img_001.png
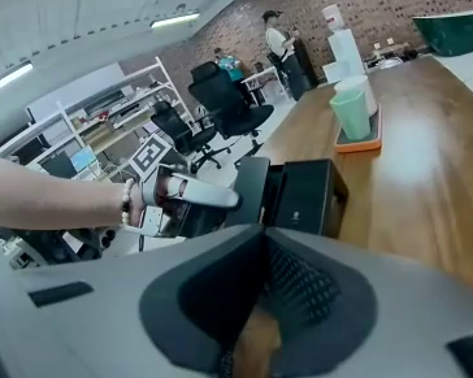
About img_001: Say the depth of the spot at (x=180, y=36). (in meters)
~3.60 metres
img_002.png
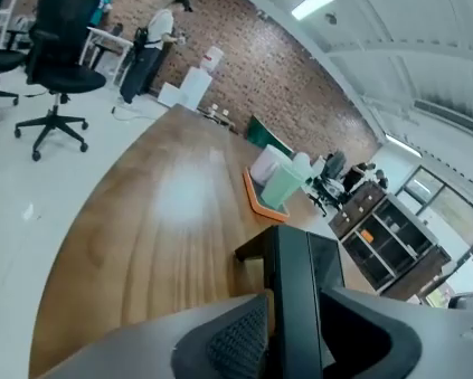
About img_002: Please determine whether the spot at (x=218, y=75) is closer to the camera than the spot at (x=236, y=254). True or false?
False
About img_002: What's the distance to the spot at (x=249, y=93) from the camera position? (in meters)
~2.96 metres
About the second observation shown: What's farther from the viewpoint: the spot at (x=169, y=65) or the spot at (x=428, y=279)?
The spot at (x=169, y=65)
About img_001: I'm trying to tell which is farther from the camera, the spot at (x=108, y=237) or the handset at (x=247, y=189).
The spot at (x=108, y=237)
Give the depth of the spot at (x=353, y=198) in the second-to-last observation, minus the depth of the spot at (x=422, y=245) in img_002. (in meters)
-0.63 metres
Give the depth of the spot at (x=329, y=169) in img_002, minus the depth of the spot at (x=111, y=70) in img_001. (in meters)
-1.45 metres
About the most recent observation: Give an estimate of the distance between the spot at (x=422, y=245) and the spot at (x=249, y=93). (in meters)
~3.44 metres
